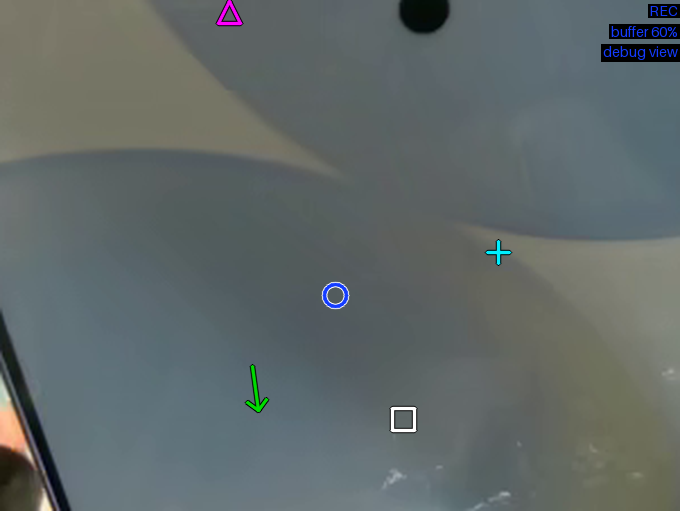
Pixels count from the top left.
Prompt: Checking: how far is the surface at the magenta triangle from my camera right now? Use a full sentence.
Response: Relative to the camera, the surface at the magenta triangle sits at a depth of 0.056 m.

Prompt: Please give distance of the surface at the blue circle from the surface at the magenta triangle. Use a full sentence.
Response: The distance separating the surface at the blue circle and the surface at the magenta triangle is roughly 0.025 m.

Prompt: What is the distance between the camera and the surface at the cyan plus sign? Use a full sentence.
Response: Measured from the camera, the surface at the cyan plus sign is 0.063 m away.

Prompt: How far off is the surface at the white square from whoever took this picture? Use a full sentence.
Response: In camera coordinates, the surface at the white square has a depth of 0.073 m.

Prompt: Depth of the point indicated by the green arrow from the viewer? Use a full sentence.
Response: The range from the camera to the point indicated by the green arrow is 0.073 m.

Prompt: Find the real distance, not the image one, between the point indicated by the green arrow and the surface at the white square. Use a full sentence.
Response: The estimated distance from the surface at the white square to the point indicated by the green arrow is 0.015 m.

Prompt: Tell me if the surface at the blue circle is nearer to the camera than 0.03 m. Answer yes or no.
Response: no

